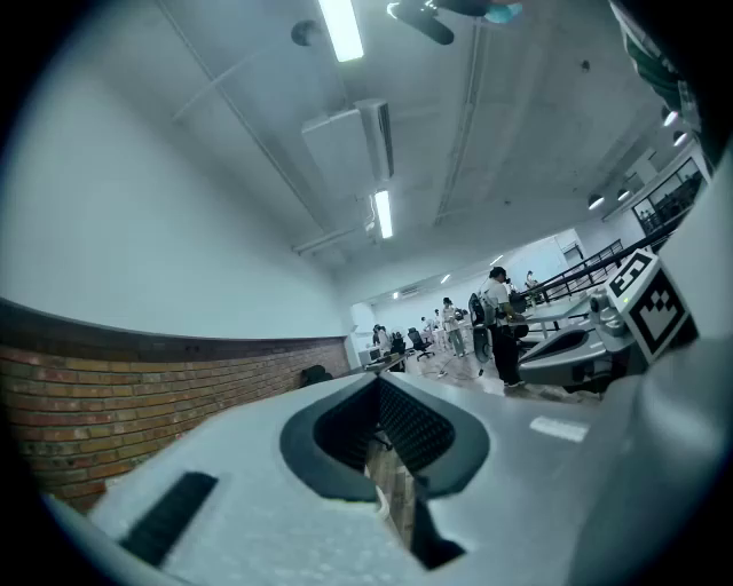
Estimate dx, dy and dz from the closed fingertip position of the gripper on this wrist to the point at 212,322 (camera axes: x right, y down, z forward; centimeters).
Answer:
(-107.7, 16.9, 80.0)

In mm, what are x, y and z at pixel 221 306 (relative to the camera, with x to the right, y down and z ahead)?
(-1092, 124, 1026)

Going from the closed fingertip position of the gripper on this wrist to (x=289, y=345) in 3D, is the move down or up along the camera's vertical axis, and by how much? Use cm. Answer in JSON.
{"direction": "down", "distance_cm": 61.8}

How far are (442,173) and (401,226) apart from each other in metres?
1.494

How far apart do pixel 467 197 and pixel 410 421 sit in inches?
176.72

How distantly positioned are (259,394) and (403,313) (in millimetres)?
5052

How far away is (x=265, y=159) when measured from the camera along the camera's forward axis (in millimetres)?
1390

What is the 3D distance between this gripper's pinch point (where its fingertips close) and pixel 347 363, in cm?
388.4

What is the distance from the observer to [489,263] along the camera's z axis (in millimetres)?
5325

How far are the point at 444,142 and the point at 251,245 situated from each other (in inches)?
113.38

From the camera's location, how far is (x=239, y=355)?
3.842 ft

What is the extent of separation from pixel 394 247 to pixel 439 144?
96.84 inches

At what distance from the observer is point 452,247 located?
12.678 ft

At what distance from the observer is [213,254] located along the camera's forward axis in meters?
1.047

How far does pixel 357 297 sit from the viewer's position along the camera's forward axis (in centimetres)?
408.4

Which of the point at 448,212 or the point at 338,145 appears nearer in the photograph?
the point at 338,145

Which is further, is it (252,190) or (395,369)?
(395,369)

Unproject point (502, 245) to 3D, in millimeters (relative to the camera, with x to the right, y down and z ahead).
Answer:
(3238, -1085, 3591)

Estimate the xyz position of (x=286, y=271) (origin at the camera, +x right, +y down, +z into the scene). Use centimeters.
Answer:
(-111.4, -23.3, 214.4)

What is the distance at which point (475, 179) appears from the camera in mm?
2818

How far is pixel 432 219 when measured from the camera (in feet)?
12.541

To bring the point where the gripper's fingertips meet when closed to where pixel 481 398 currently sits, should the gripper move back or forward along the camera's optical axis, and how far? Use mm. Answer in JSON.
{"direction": "back", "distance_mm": 48}

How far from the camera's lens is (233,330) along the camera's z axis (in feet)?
3.507

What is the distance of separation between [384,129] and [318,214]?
5.470ft

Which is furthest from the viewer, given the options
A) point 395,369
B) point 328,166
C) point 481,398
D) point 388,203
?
point 395,369

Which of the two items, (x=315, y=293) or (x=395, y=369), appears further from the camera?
(x=395, y=369)

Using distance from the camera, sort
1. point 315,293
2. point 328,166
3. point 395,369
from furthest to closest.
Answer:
point 395,369, point 315,293, point 328,166
